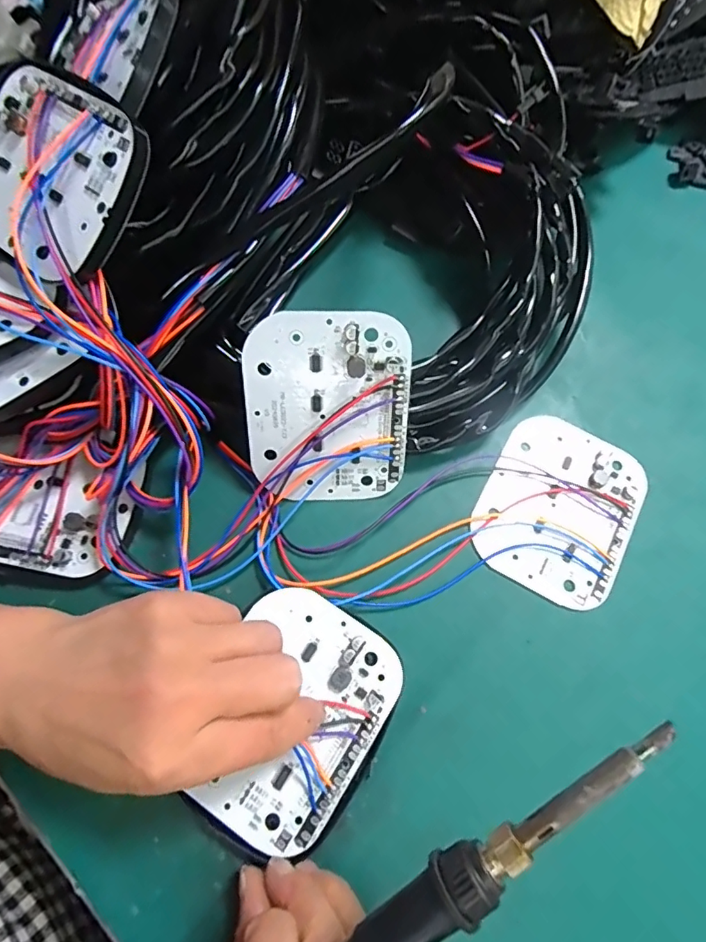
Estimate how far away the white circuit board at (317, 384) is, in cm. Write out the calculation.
Edges: (326, 310), (326, 500)
True size ≈ 9.8 cm
Size in pixels = 500 − 310 = 190 px
Focal length ≈ 510 px
Depth = focal length × true size ÷ size in pixels = 510 × 9.8 ÷ 190 = 26.3 cm
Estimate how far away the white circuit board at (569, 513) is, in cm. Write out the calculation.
Edges: (598, 437), (523, 586)
True size ≈ 9.5 cm
Size in pixels = √((598 − 523)² + (586 − 437)²) = 167 px
Depth = focal length × true size ÷ size in pixels = 510 × 9.5 ÷ 167 = 29.0 cm
